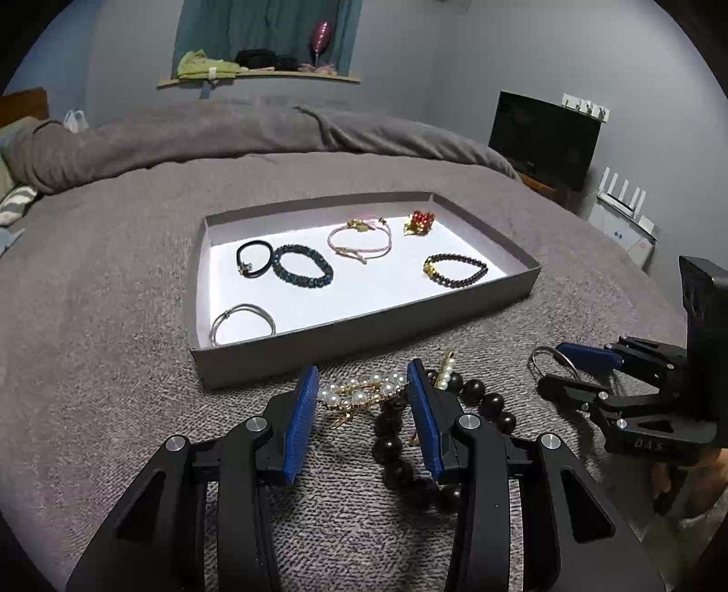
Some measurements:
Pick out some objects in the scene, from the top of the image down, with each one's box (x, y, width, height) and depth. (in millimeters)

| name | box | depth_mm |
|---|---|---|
| black television | [489, 92, 112, 99] | 1108 |
| red gold brooch | [404, 210, 31, 25] | 318 |
| black hair tie | [236, 240, 37, 38] | 232 |
| dark blue beaded bracelet | [272, 244, 62, 44] | 229 |
| black bead bracelet | [423, 254, 65, 34] | 260 |
| black bead bracelet | [372, 369, 144, 145] | 110 |

